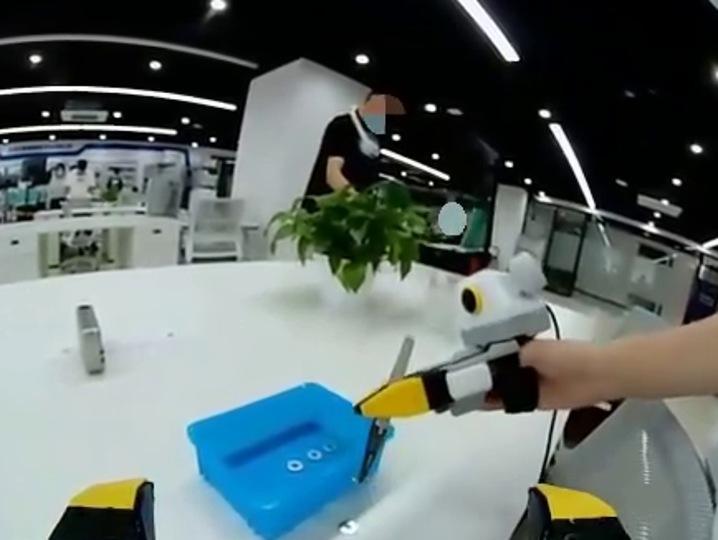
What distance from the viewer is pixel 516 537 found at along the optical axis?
0.860ft

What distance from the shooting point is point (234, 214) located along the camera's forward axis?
290.2cm

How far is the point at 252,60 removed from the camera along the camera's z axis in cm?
330.3

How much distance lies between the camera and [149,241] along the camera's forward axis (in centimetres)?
232.9

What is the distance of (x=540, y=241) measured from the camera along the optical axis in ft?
17.081

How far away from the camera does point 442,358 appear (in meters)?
0.652

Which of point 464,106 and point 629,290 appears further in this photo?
point 629,290

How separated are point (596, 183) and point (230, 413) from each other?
5.875 metres

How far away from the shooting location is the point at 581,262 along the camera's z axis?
193.88 inches

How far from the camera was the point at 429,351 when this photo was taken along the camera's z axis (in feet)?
2.224

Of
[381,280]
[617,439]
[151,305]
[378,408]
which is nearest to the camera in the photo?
[378,408]

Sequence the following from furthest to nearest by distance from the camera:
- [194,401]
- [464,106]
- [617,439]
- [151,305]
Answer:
[464,106], [151,305], [194,401], [617,439]

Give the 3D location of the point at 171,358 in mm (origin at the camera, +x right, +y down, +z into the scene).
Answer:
(-288, 128, 467)

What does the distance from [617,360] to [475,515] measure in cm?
19.7

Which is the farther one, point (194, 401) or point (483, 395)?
point (194, 401)

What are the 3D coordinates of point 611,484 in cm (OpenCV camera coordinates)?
(25.5, 19.8, 22.9)

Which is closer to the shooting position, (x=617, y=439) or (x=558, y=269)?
(x=617, y=439)

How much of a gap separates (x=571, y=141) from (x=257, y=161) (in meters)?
3.706

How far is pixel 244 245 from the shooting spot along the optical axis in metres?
3.047

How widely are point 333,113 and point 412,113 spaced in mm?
1543

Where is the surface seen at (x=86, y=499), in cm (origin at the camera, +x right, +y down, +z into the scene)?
(-7.7, 6.1, 5.9)

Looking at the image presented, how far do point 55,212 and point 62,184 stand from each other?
1094 millimetres

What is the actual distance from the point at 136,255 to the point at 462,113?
3.911 metres
